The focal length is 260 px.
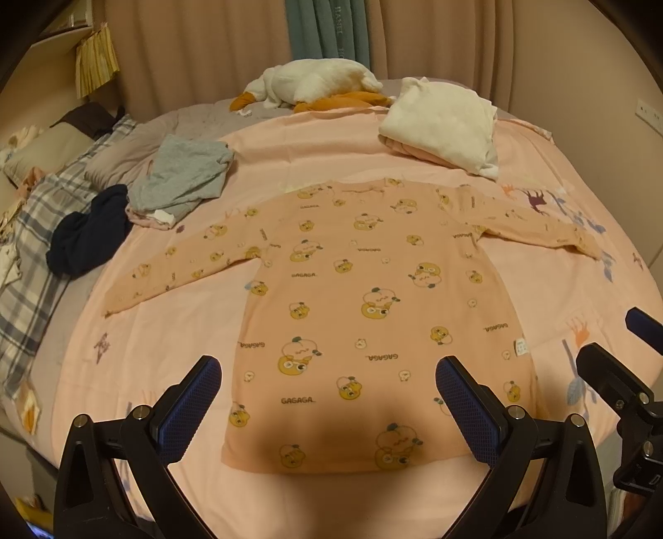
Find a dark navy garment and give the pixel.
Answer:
(88, 232)

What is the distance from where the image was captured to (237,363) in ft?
0.880

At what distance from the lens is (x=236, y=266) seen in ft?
1.246

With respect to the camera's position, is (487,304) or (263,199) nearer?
(487,304)

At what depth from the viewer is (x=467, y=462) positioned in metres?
0.180

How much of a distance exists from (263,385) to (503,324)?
0.295 meters

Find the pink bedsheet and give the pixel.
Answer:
[173, 348]

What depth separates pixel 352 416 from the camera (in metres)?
0.226

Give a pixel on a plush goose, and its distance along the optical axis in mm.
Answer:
[314,85], 609 mm

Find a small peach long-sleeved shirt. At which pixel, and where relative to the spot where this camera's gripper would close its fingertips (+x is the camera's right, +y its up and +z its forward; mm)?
[365,307], offset (42, 8, 174)

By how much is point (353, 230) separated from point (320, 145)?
0.998ft

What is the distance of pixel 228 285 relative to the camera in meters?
0.357

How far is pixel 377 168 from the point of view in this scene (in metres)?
0.518

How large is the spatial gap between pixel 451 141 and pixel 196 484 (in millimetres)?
720

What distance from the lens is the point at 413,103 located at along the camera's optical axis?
46.7cm

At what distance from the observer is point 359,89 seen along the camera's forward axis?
24.51 inches

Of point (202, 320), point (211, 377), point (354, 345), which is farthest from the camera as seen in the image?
point (202, 320)

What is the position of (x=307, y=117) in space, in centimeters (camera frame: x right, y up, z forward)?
(-5.9, 42.9, 55.8)

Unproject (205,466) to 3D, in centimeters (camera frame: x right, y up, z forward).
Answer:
(-13.2, -19.1, 19.5)

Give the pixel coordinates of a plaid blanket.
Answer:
[28,249]

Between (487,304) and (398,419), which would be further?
(487,304)

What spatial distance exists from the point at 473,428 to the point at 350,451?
0.573ft
